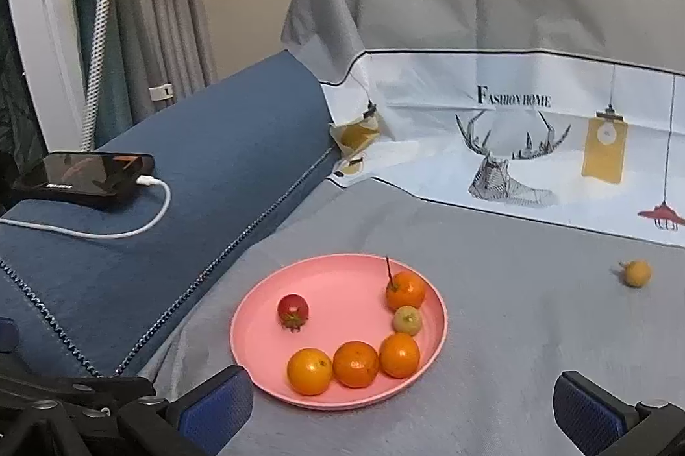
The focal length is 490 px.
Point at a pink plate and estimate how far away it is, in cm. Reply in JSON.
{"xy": [341, 288], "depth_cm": 50.2}
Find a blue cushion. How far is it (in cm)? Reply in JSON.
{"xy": [244, 148], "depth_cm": 54.1}
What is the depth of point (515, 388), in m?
0.399
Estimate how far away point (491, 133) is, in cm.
73.1
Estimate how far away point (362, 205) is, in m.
0.634
